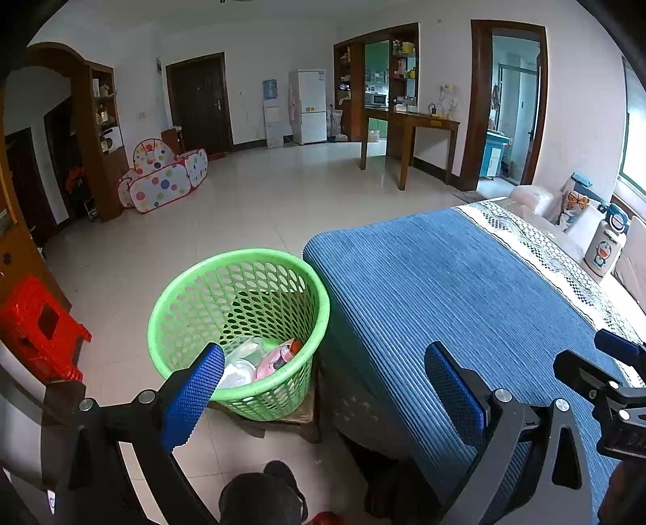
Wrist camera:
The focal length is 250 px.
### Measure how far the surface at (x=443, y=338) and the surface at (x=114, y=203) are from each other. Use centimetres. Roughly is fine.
338 centimetres

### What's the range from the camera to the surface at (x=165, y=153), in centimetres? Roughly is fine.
274 centimetres

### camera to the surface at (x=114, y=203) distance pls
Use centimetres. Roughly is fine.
213 centimetres

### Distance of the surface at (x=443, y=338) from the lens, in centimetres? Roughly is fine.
24 centimetres

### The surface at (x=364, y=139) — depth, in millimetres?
2638 millimetres

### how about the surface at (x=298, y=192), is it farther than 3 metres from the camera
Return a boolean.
false

